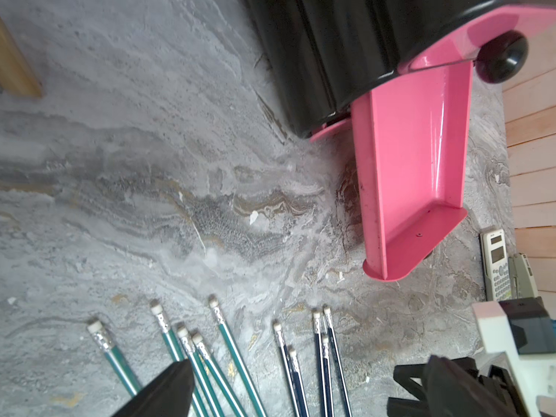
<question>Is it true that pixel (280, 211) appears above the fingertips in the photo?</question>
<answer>Yes.</answer>
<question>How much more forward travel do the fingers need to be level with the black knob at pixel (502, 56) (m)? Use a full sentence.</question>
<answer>Only counting the approach direction, the black knob at pixel (502, 56) is forward of the fingertip plane by 0.141 m.</answer>
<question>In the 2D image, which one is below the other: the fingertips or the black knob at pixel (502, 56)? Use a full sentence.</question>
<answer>The fingertips appear below the black knob at pixel (502, 56) in the 2D image.</answer>
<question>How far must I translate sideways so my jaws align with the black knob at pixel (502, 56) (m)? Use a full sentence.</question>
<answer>Seen from the wrist camera, the black knob at pixel (502, 56) is offset from the fingertips by 0.134 m to the right.</answer>
